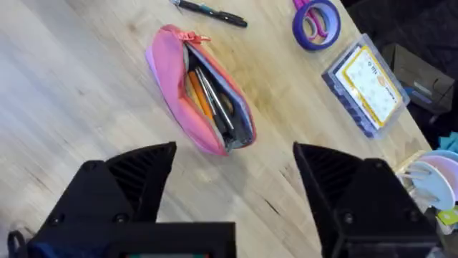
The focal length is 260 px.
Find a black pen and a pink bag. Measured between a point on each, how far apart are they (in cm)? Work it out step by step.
Black pen: at (225, 16), depth: about 47.3 cm
Pink bag: at (175, 47), depth: about 36.7 cm
Offset across the image: about 11.0 cm
Depth offset = 47.3 - 36.7 = 10.6 cm
Straight-line distance = sqrt(offset across the image^2 + depth offset^2) = sqrt(11.0^2 + 10.6^2) = 15.3 cm
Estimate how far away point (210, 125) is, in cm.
42.2
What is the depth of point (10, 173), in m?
0.366
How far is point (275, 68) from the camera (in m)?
0.517
